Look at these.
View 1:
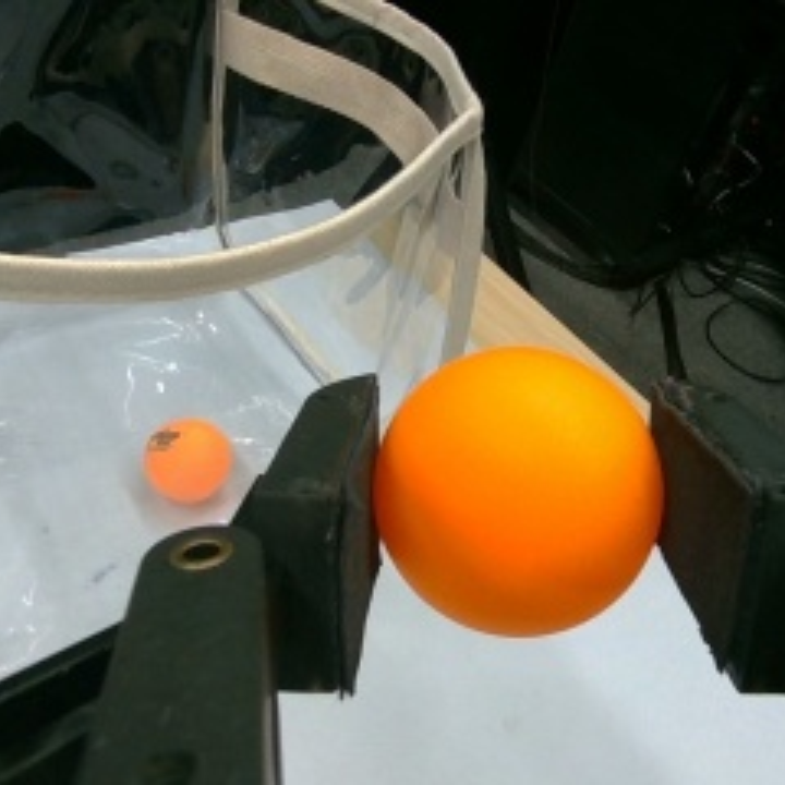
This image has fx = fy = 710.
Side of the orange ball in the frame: left.
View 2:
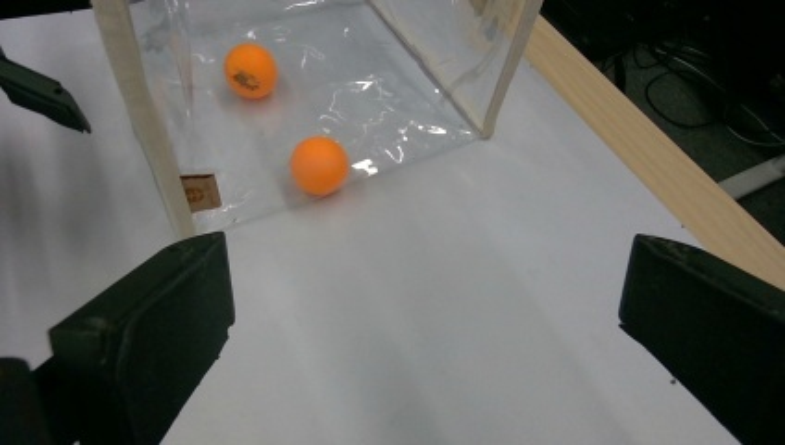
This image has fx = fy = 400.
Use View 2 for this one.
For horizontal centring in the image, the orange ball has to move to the right.
